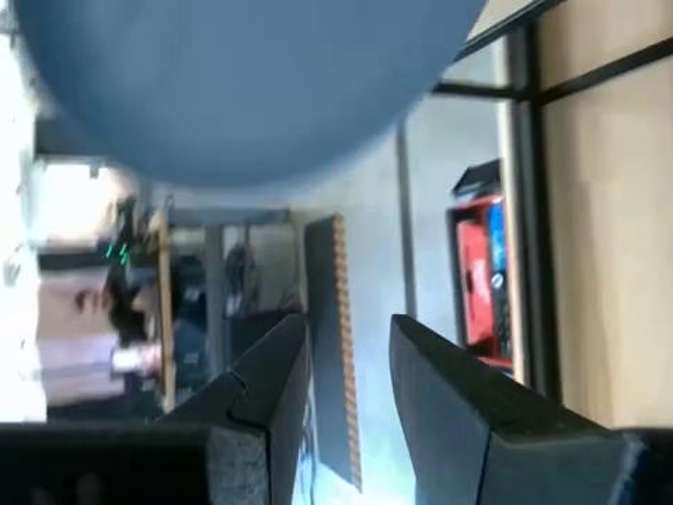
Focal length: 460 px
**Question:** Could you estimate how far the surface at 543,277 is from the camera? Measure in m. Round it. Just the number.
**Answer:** 0.4

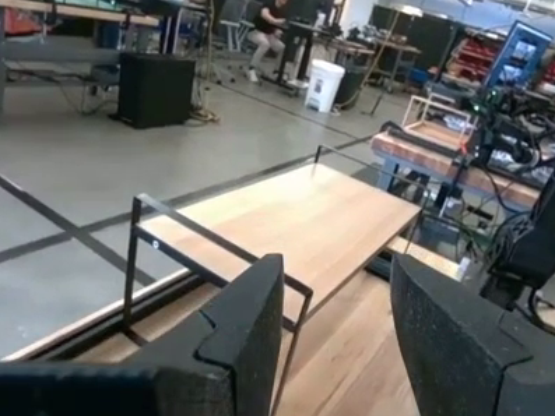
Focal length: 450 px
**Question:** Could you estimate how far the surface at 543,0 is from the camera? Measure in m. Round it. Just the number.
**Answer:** 4.3

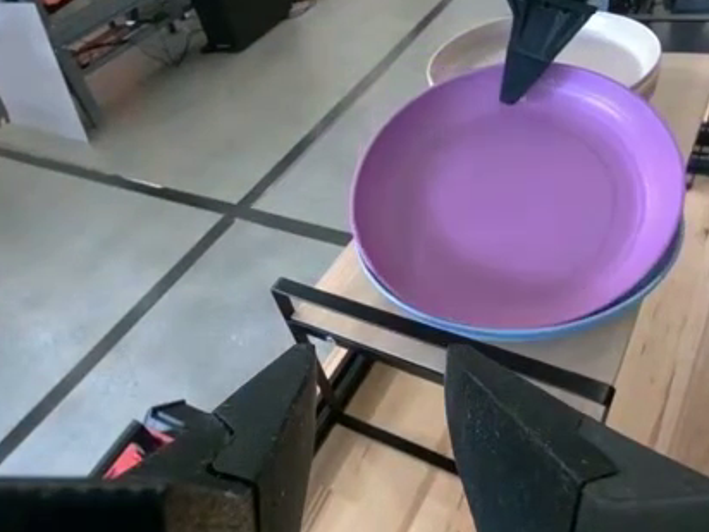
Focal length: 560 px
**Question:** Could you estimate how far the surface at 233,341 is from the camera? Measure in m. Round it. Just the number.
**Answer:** 1.8

